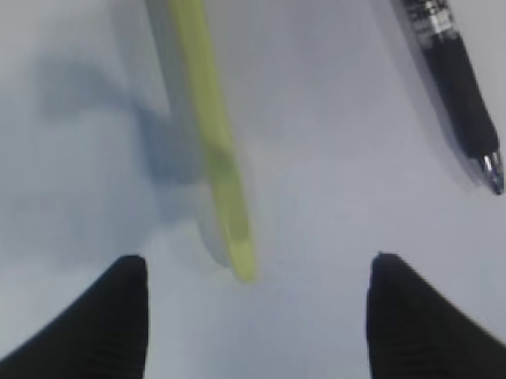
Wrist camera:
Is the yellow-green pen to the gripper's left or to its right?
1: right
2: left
2
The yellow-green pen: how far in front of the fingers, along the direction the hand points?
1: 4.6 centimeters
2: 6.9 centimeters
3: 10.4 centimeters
1
